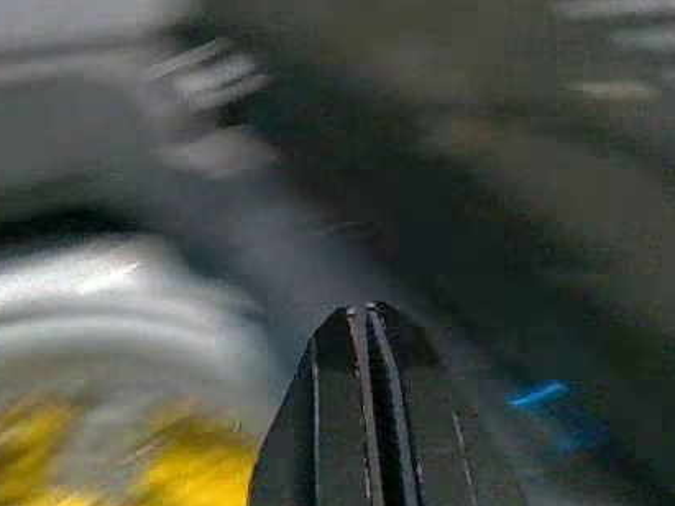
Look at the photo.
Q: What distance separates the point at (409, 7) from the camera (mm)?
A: 308 millimetres from the camera.
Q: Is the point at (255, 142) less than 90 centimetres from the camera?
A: yes
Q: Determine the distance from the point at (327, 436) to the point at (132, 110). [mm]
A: They're about 326 millimetres apart.
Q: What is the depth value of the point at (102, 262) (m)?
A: About 0.418 metres from the camera.
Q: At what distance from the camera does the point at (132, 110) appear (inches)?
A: 14.4 inches.
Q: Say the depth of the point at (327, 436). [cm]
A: Around 7.7 centimetres.
